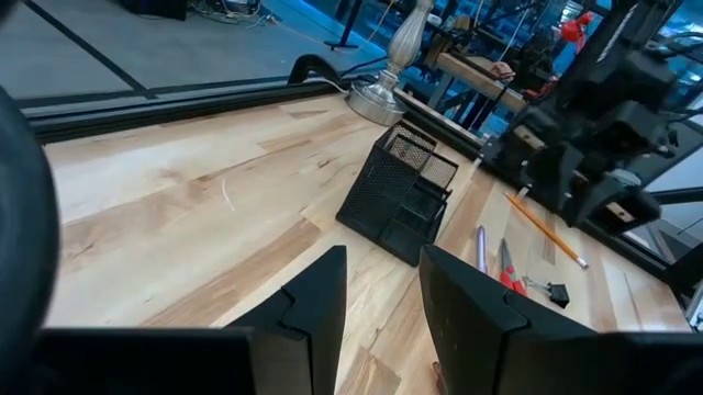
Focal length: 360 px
Operator: How much further away from here is pixel column 192, row 110 than pixel column 87, row 207?
[a] 6 inches
[b] 12 inches
[c] 3 inches
Robot: a
Operator: More than 5.1 inches between the camera and pixel column 92, row 266?
[a] Yes
[b] No
Robot: a
Operator: Checking: how far is pixel column 108, row 41 from my camera right now?
[a] 89 inches
[b] 21 inches
[c] 10 inches
[d] 44 inches
Robot: a
Operator: How long would a straight line from pixel column 383, row 195 to pixel column 565, row 202 be?
[a] 37 inches
[b] 9 inches
[c] 18 inches
Robot: b
Operator: How far into the scene is pixel column 383, row 195, counting from the camera?
[a] 15 inches
[b] 22 inches
Robot: a
Operator: Tell me the distance between the camera and pixel column 565, row 202.
[a] 16 inches
[b] 26 inches
[c] 10 inches
Robot: a
Operator: Depth to pixel column 227, row 294, please.
[a] 19 inches
[b] 36 inches
[c] 11 inches
[d] 6 inches
Robot: c
